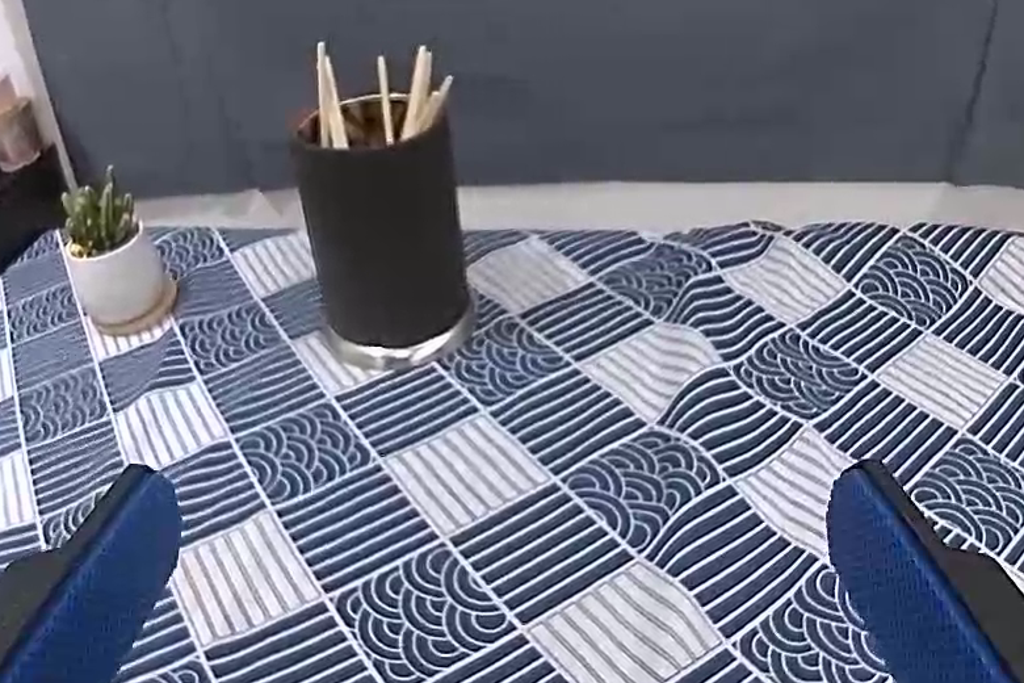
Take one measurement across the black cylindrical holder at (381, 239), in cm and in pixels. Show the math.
Actual size ≈ 19.1 cm
Edges: (365, 99), (401, 367)
Apparent size = √((401 - 365)² + (367 - 99)²) = 270 px
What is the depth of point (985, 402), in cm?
45.9
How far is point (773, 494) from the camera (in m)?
0.43
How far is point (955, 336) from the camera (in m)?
0.52
